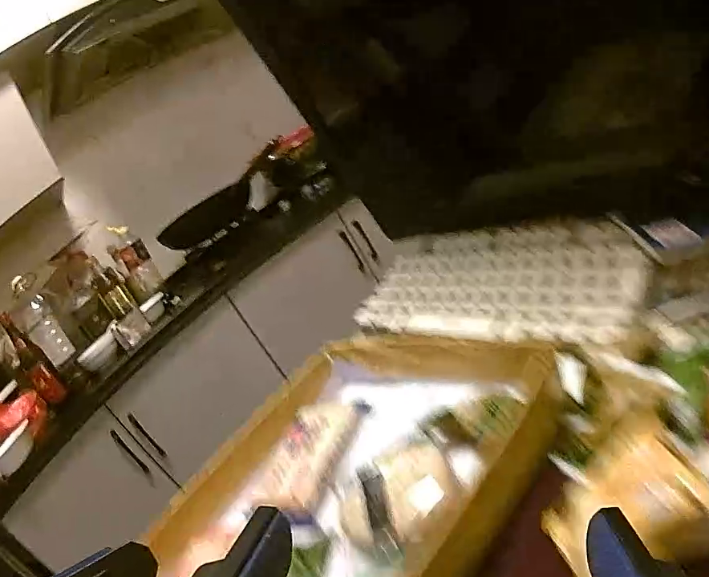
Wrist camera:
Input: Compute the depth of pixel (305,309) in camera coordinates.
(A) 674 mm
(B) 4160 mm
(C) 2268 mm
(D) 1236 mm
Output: D
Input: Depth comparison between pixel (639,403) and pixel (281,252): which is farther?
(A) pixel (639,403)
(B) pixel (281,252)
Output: B
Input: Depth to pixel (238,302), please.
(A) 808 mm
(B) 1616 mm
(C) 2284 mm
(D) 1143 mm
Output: D
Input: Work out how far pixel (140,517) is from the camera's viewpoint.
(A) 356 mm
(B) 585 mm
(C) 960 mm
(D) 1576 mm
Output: C
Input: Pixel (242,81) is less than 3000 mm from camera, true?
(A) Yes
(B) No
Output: A
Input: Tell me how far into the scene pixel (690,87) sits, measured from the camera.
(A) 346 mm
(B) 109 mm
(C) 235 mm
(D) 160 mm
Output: C
